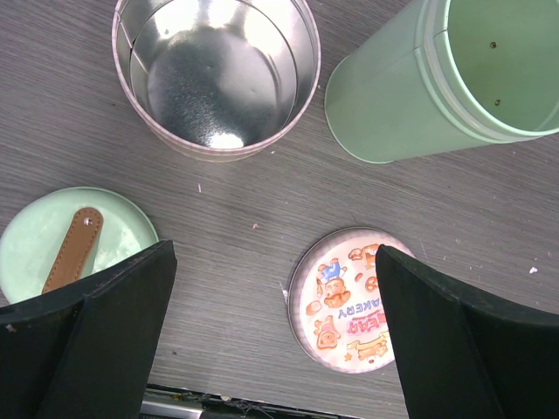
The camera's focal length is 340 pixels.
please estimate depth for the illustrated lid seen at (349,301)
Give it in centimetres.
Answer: 30.9 centimetres
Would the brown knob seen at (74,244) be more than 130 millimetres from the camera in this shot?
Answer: yes
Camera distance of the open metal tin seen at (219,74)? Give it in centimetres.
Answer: 28.6 centimetres
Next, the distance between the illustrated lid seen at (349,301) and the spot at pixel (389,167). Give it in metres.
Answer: 0.130 metres
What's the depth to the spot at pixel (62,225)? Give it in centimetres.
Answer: 24.2 centimetres
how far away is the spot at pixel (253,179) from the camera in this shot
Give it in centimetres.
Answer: 29.7 centimetres
